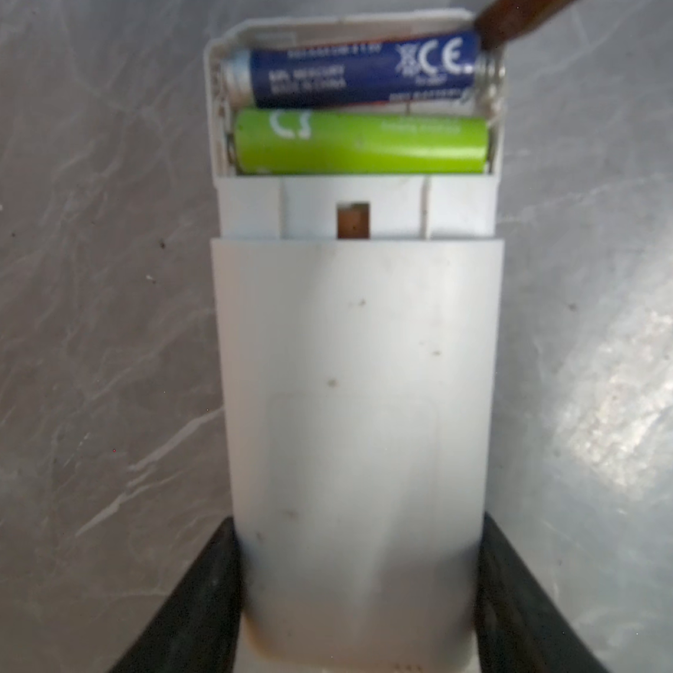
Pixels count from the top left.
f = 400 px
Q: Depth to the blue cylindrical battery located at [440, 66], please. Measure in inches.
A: 2.6
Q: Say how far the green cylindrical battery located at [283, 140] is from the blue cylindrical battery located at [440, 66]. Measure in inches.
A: 1.1
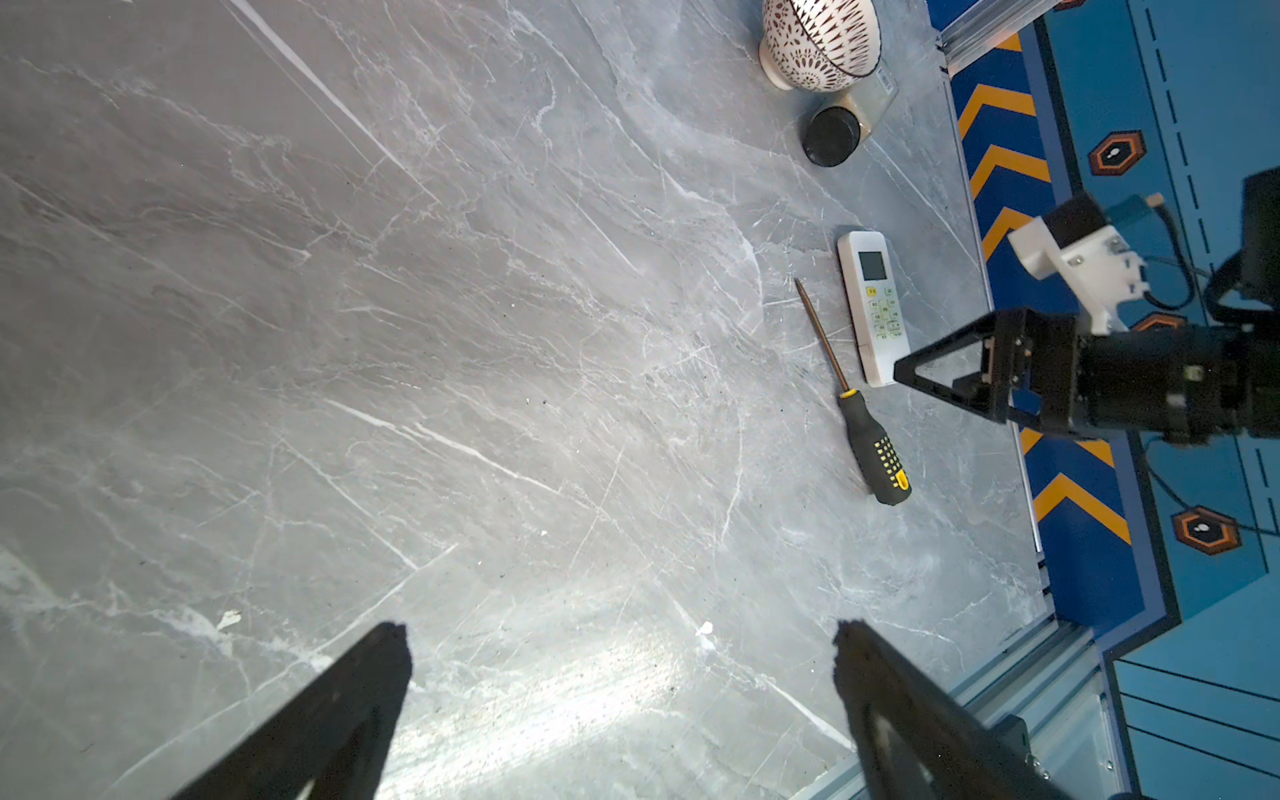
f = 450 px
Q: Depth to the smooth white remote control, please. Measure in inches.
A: 15.9
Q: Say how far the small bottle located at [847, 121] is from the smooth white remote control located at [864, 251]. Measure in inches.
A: 4.0
